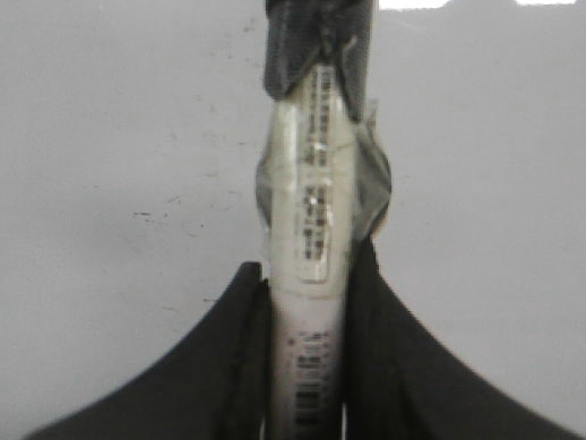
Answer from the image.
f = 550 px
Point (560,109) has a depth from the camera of 23 cm.
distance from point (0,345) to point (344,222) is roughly 23 cm
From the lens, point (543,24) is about 22 cm away.
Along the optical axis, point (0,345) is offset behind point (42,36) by 5 cm.
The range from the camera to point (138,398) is 7 cm.
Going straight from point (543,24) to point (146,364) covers 23 cm.
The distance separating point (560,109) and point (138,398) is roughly 21 cm.
